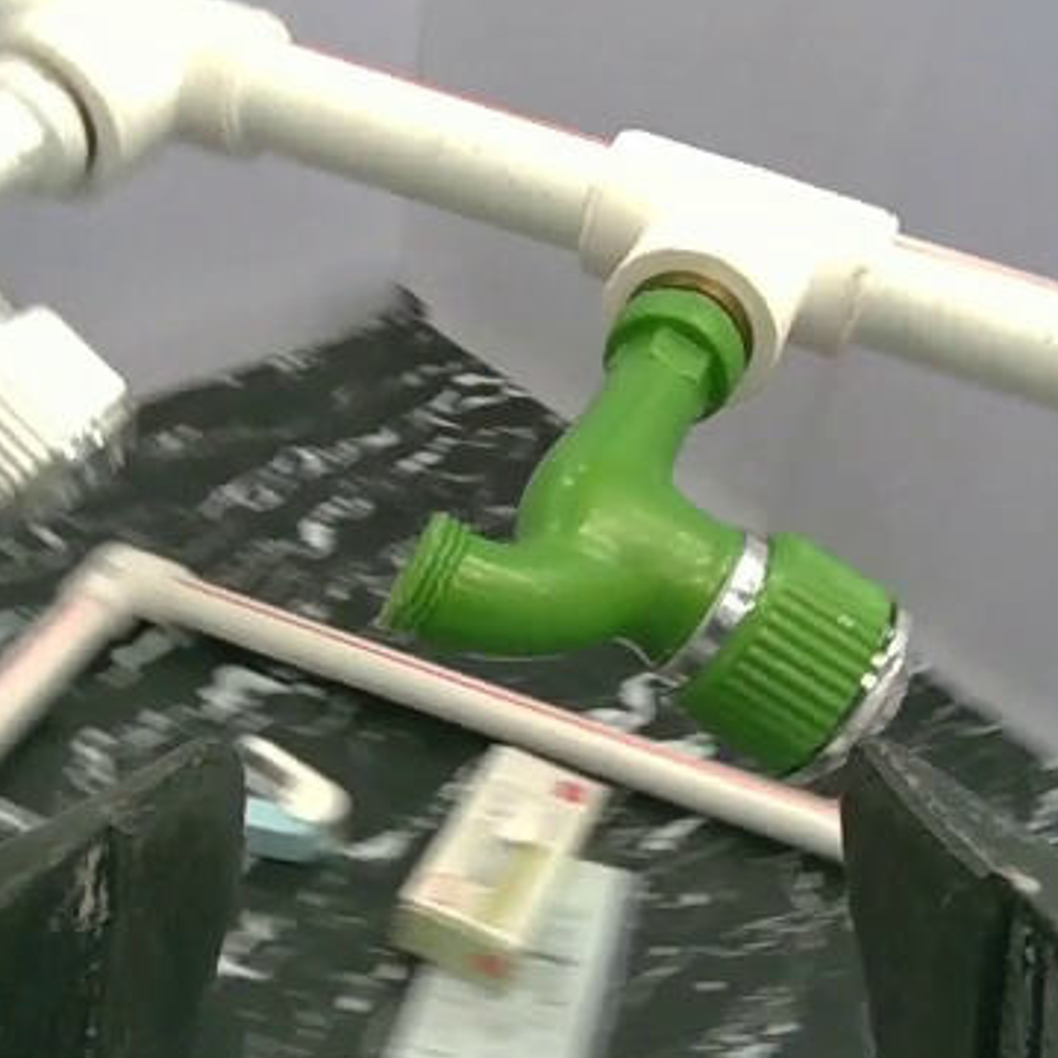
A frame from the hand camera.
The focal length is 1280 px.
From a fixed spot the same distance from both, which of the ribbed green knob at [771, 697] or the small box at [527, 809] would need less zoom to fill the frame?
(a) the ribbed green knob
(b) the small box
(b)
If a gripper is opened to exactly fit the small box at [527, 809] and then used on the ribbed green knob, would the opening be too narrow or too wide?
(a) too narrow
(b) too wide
(b)
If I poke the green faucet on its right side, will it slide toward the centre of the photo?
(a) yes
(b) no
(a)
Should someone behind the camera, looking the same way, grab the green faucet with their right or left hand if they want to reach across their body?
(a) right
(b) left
(b)
